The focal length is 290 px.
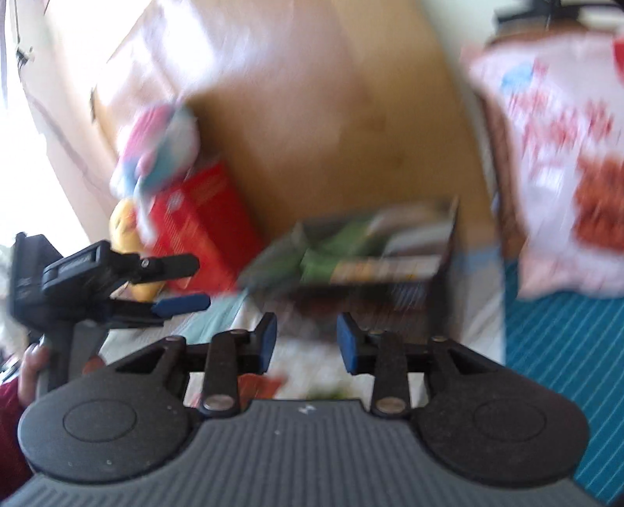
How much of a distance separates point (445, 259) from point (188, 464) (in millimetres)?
172

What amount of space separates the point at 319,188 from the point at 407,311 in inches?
9.68

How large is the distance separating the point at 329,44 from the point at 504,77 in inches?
7.39

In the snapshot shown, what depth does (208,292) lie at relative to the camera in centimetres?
48.0

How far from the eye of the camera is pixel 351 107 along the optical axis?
0.982ft

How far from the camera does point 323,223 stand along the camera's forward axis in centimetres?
34.3

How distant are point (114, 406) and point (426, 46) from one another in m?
0.33

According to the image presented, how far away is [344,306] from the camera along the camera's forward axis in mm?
221

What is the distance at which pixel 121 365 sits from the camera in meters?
0.07

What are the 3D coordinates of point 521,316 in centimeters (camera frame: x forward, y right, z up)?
(17.4, 16.7, -5.1)

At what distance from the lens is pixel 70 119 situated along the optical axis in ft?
1.97

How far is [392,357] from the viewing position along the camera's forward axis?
7.5 cm

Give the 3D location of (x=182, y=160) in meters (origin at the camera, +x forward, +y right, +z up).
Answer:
(0.383, -0.176, 0.132)

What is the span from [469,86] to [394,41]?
0.09 meters

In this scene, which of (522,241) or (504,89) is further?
(522,241)

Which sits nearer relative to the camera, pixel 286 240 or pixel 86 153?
pixel 286 240

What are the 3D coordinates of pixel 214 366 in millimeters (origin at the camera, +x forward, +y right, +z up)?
(70, -24, -30)

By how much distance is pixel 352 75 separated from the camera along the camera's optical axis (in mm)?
273

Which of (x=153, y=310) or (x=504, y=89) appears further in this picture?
(x=153, y=310)

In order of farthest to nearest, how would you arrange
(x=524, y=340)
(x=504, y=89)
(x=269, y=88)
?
1. (x=269, y=88)
2. (x=504, y=89)
3. (x=524, y=340)

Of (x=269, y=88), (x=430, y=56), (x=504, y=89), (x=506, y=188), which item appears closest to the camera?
(x=504, y=89)

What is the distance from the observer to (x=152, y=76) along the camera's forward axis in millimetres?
420

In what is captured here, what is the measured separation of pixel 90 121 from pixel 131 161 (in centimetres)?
50.4
